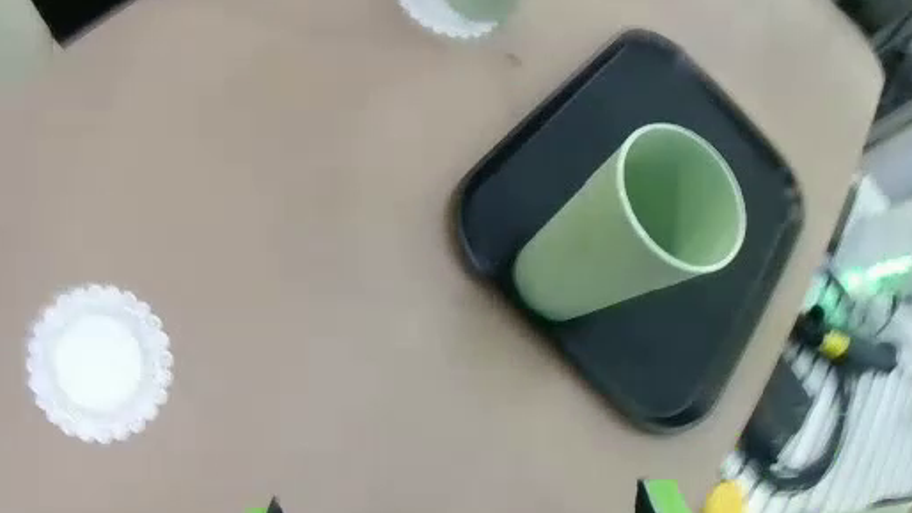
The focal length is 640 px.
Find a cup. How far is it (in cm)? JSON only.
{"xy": [675, 210], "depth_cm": 39.4}
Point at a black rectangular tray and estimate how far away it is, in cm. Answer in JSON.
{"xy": [659, 352], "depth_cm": 50.2}
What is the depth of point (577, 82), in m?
0.550
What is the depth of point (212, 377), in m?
0.375
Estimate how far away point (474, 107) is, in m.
0.514
